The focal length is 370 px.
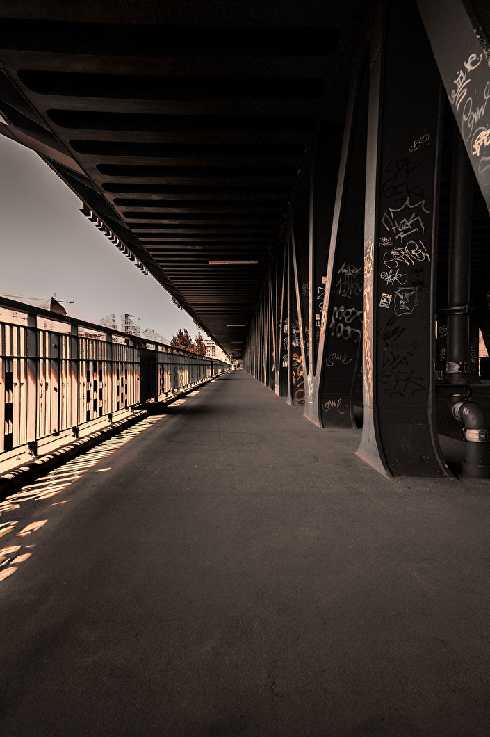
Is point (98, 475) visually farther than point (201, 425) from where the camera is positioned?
No

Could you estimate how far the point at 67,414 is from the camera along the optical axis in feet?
17.3

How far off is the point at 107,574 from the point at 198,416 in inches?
266

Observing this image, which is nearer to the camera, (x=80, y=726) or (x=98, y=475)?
(x=80, y=726)

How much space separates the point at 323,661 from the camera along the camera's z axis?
1537mm

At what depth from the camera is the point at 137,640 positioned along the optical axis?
1641 mm

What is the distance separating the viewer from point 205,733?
1240 millimetres

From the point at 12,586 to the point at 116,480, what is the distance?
6.46 feet

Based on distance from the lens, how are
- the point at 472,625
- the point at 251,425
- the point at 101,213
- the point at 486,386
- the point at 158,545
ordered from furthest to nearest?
the point at 486,386 → the point at 101,213 → the point at 251,425 → the point at 158,545 → the point at 472,625

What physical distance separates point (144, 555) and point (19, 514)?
1.40 meters

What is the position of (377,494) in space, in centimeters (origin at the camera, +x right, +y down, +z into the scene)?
(126, 120, 356)

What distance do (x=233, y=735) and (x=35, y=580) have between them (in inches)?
56.3

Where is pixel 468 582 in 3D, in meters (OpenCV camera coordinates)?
(1.25, 1.20, 2.10)

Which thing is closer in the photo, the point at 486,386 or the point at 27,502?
the point at 27,502

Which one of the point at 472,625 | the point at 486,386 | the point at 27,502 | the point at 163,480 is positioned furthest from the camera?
the point at 486,386

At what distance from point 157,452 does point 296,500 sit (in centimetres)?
256

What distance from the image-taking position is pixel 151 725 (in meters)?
1.26

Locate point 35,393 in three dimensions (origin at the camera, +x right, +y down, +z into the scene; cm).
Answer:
(-246, 30, 436)

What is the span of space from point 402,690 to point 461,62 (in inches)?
147

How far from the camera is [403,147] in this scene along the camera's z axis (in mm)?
4285

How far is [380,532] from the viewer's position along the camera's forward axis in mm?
2726

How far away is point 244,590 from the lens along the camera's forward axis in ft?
6.59

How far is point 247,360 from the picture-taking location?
5297 centimetres
